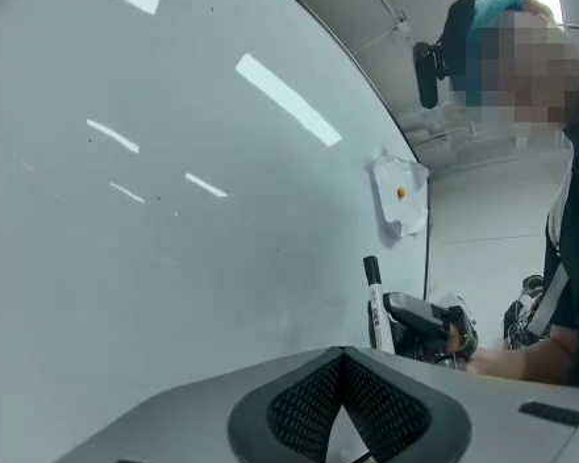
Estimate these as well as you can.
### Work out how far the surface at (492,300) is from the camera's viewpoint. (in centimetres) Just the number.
111.3

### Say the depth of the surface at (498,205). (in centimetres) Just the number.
135.9

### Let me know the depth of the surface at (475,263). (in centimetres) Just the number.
137.2

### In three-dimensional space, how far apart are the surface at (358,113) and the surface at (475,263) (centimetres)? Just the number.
199.0

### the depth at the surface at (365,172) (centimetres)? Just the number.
36.5

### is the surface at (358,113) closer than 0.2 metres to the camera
No

